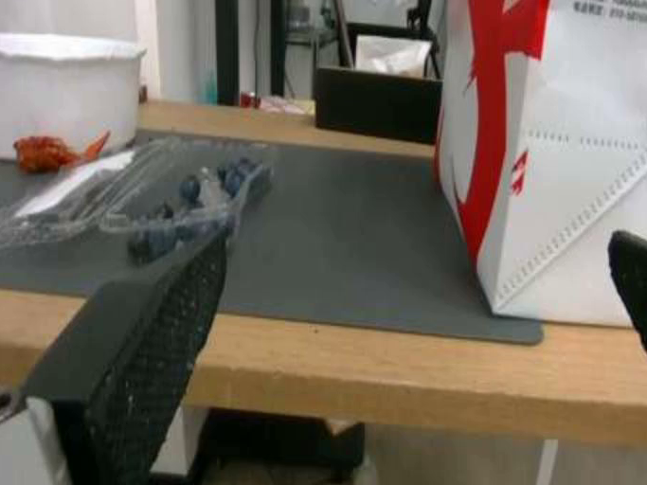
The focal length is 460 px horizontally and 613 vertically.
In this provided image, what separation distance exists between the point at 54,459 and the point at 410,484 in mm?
1307

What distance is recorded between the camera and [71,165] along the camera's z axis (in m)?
0.527

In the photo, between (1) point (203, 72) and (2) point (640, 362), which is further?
(1) point (203, 72)

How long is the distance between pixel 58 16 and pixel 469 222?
828 mm

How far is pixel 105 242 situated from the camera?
1.266 feet

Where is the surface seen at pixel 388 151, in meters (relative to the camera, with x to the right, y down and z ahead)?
(0.098, -0.103, 0.679)

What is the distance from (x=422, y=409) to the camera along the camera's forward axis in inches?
10.14

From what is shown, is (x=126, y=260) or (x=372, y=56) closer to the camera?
(x=126, y=260)

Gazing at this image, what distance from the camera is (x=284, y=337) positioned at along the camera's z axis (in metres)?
0.292

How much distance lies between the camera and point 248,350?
0.281 m

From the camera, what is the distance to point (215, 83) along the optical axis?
1149mm

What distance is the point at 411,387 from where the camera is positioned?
25.5 centimetres

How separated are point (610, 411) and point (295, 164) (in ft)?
1.416

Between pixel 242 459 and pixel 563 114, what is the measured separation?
48.68 inches

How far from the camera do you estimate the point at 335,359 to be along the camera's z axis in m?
0.274

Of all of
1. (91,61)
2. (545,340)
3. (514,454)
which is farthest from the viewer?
(514,454)

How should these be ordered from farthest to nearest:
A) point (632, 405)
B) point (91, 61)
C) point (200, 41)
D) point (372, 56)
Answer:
1. point (200, 41)
2. point (372, 56)
3. point (91, 61)
4. point (632, 405)

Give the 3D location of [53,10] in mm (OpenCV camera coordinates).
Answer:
(-502, -326, 896)

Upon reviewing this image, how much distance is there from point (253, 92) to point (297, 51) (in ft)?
2.072

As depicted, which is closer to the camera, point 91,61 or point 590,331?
point 590,331

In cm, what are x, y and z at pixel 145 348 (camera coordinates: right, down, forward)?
(-3.0, 1.4, 8.2)

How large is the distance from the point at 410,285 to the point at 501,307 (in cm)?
7.0

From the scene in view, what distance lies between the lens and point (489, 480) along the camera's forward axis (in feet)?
4.132
